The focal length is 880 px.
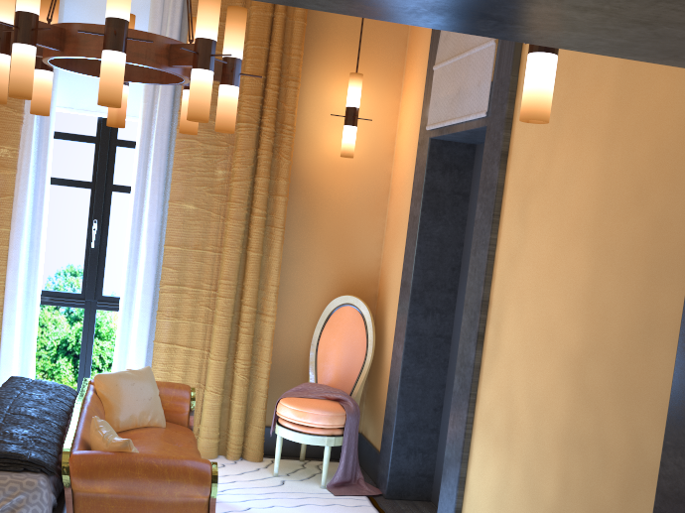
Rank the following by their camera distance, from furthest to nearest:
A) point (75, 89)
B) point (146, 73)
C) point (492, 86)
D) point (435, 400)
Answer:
point (75, 89) → point (435, 400) → point (492, 86) → point (146, 73)

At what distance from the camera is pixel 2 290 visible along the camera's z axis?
209 inches

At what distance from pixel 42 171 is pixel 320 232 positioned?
5.97 ft

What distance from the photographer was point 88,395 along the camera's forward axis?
441cm

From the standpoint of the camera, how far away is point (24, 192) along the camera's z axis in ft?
17.3

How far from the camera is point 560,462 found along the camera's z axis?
336 centimetres

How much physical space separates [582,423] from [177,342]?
305 cm

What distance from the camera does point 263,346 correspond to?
5.66 meters

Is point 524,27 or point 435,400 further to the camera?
point 435,400

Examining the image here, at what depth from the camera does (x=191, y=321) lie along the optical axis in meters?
5.59

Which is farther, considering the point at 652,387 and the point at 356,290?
the point at 356,290

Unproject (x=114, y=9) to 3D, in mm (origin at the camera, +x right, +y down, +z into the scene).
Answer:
(-831, -900, 3197)

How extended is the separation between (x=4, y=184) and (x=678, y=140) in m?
3.93

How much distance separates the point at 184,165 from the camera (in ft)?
18.1

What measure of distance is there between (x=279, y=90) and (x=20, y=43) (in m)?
2.50

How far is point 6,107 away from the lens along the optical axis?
5231 millimetres

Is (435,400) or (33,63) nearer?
(33,63)

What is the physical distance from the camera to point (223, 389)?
561cm

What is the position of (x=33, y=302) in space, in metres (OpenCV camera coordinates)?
(-1.93, 0.28, 5.40)

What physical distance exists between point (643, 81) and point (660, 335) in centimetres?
89

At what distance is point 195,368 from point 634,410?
331cm

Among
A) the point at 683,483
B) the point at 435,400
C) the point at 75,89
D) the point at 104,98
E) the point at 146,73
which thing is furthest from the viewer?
the point at 75,89

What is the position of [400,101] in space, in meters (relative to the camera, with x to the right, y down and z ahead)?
(0.38, -1.03, 5.95)
